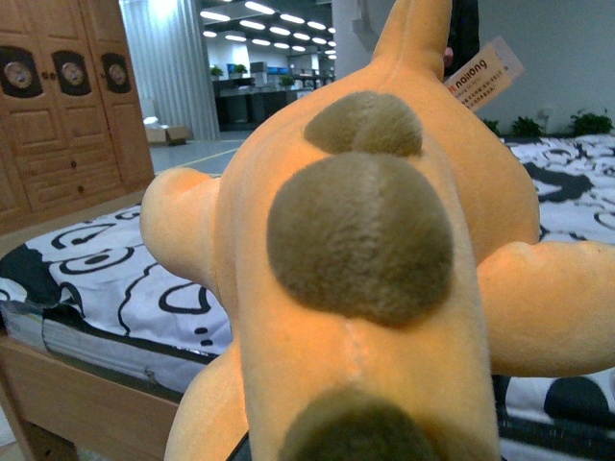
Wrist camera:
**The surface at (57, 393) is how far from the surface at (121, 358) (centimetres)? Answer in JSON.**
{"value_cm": 20.2}

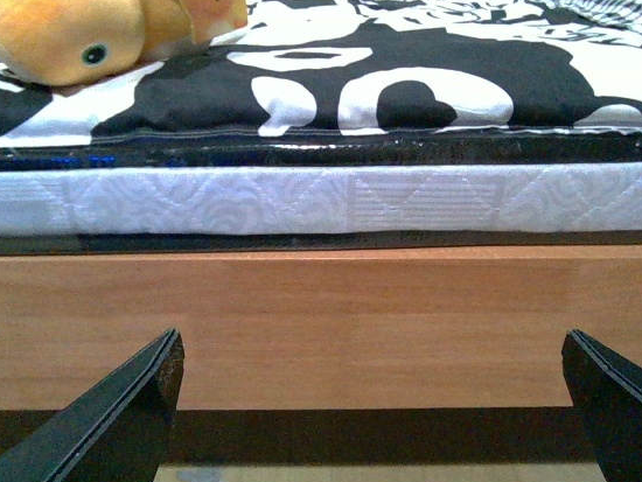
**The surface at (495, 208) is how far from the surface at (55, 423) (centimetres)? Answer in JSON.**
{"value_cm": 29.4}

